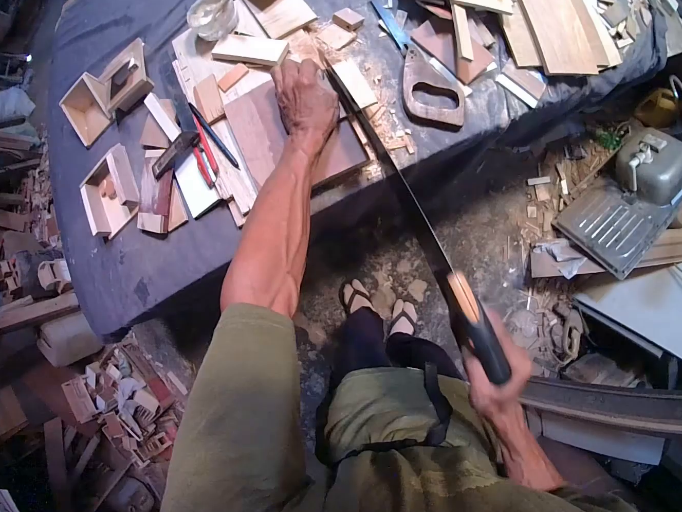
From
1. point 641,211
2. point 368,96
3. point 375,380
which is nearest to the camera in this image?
point 368,96

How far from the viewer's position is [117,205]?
50.4 centimetres

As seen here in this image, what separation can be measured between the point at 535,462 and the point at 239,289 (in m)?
0.402

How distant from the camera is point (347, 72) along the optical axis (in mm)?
411

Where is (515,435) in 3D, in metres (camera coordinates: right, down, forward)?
(0.205, 0.222, 0.294)

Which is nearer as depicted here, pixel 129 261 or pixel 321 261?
pixel 129 261

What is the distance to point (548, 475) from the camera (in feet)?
0.881

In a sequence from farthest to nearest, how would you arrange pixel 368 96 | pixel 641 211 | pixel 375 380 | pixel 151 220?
pixel 641 211 → pixel 375 380 → pixel 151 220 → pixel 368 96

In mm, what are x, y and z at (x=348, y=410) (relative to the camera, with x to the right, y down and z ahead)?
(9, 275, 514)

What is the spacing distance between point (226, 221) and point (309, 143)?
0.681 ft

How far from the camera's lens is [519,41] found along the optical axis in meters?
0.401

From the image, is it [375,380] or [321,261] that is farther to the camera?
[321,261]

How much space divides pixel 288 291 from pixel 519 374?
0.826 ft

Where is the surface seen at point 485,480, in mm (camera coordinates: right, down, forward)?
(120, 200, 203)

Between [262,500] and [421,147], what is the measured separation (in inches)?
18.82

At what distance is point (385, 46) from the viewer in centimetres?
44.9

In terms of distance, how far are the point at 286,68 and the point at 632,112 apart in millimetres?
1778

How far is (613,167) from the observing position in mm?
1000

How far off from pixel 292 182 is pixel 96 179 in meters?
0.489

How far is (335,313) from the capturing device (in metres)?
1.286

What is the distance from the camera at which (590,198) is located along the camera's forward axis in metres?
1.054

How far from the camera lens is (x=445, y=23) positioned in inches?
15.98

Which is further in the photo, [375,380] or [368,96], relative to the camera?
[375,380]
